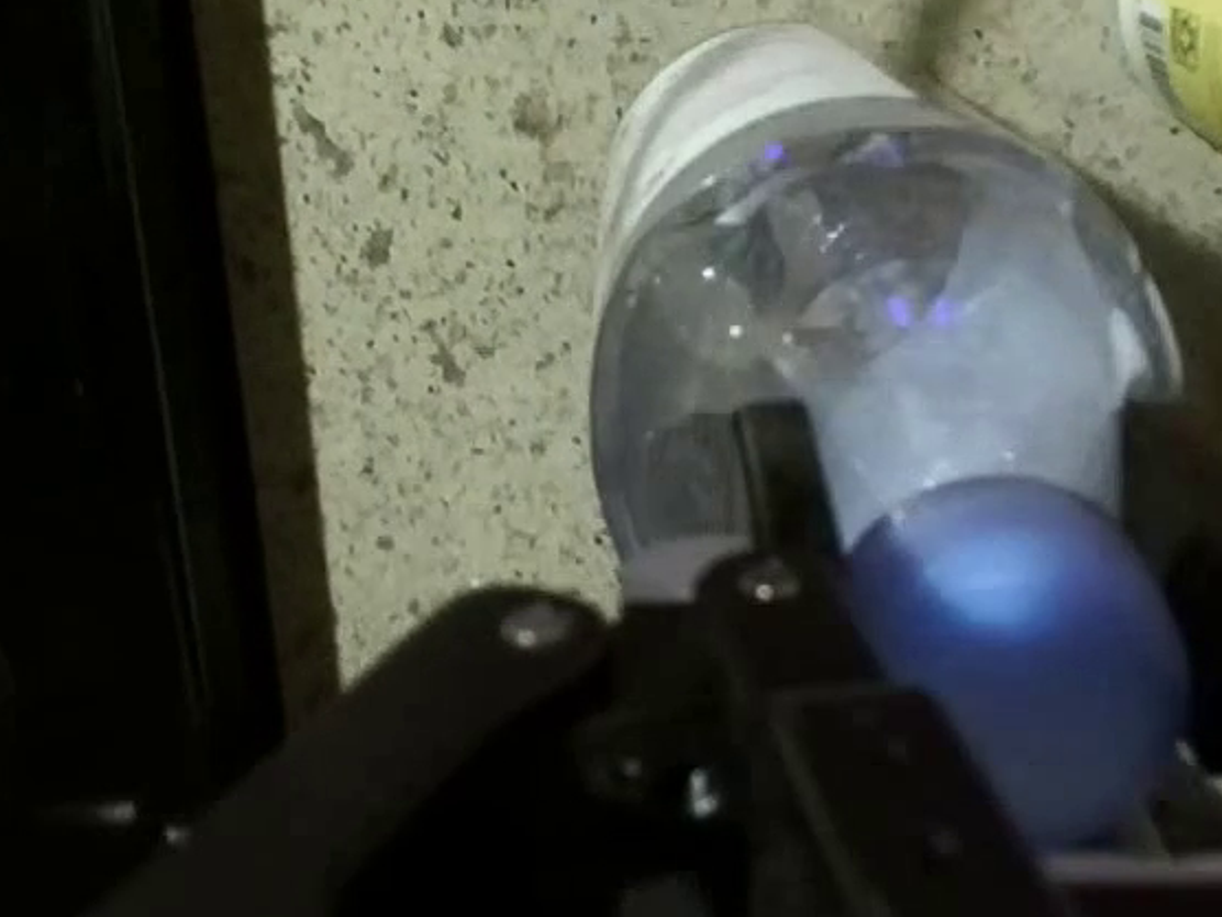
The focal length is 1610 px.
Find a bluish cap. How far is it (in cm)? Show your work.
Location: (1020, 647)
Edge pixels: (919, 498), (1161, 783)
Apparent span = √((1161 - 919)² + (783 - 498)²) = 374 px
Physical span ≈ 3.3 cm
Distance from the camera = focal length × physical span / apparent span = 1610 × 3.3 / 374 = 14.2 cm
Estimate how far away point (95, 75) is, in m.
0.376
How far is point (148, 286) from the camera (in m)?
0.392
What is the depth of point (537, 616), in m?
0.122
